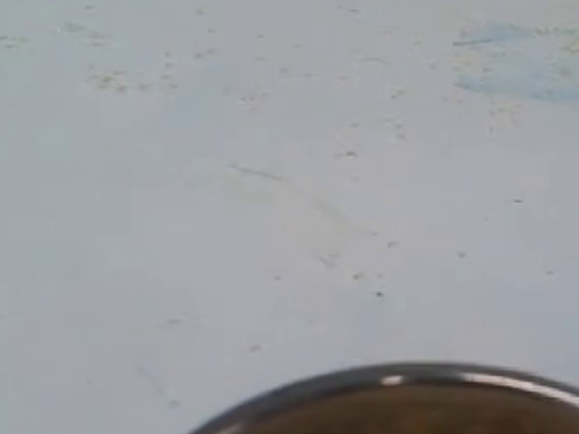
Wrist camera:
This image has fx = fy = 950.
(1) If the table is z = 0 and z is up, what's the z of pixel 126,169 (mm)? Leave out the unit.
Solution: 0
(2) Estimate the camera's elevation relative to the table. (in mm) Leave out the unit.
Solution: 145
